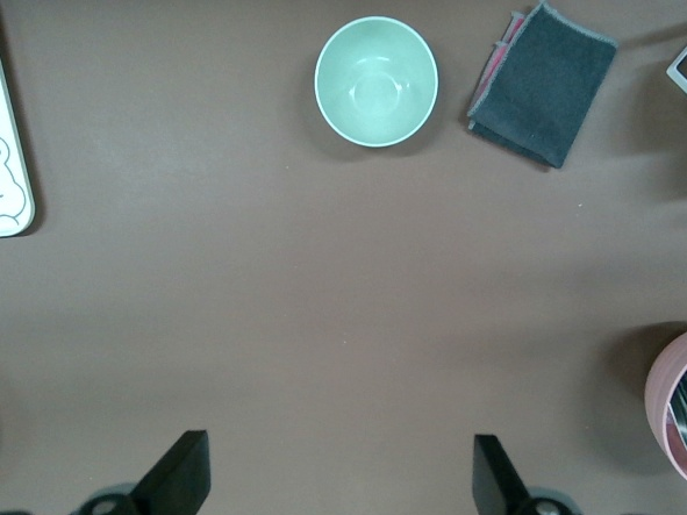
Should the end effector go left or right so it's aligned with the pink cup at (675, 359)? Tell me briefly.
Going by the photo, right.
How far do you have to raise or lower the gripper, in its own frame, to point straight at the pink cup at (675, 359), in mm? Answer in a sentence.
It's 58 mm down.
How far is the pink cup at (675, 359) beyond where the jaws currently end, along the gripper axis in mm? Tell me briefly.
295 mm forward.
